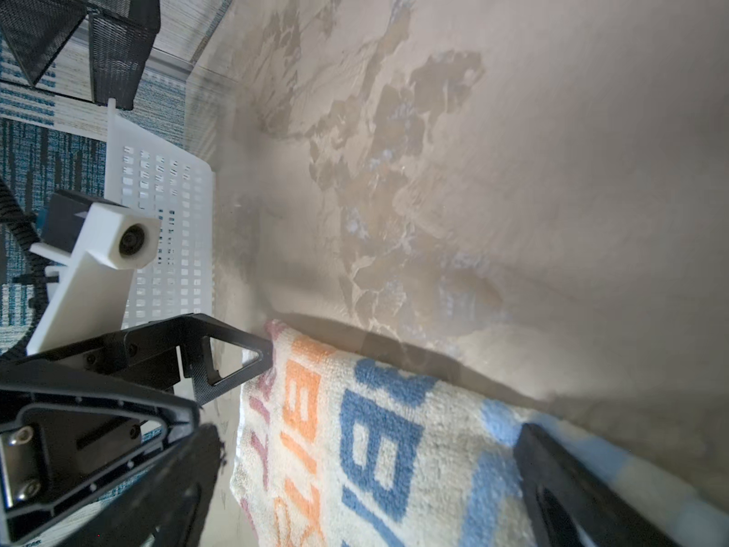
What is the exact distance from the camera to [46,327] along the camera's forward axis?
0.176 meters

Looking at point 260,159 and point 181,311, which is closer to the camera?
point 260,159

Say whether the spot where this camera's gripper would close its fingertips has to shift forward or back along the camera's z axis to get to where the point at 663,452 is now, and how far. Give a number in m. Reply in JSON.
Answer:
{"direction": "back", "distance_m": 0.019}

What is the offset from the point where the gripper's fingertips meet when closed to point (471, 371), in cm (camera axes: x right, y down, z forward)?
(4.0, -1.5, 2.1)

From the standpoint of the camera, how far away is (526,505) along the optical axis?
3.54 inches

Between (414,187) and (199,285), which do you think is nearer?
(414,187)

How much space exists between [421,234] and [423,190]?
18 mm

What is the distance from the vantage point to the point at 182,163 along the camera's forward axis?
14.32 inches

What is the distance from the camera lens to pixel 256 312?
0.929ft

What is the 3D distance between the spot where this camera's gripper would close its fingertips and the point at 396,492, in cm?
5.4

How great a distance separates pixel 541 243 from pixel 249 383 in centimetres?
24.6

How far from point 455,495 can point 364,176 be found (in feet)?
0.461

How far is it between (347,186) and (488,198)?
90 millimetres

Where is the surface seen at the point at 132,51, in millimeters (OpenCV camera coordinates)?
(-237, -212, 316)

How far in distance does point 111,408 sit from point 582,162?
20.8cm

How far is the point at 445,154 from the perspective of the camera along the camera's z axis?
0.127 metres

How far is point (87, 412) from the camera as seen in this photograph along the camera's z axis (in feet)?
0.500

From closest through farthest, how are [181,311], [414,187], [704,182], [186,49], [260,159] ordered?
[704,182] → [414,187] → [260,159] → [181,311] → [186,49]

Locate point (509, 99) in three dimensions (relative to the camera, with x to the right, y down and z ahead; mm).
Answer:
(51, -57, 107)

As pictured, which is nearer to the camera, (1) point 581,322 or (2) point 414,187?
(1) point 581,322

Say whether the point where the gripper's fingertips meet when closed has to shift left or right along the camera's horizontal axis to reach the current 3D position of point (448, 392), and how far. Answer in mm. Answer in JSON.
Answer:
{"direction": "right", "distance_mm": 32}

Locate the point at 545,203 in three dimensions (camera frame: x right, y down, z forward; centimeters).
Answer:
(5.8, -2.1, 9.7)

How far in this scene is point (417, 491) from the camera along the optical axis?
0.405ft

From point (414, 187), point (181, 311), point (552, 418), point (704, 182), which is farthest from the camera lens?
point (181, 311)

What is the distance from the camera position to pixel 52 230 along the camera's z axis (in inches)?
7.21

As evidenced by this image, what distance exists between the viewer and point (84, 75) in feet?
1.802

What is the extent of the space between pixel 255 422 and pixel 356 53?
252mm
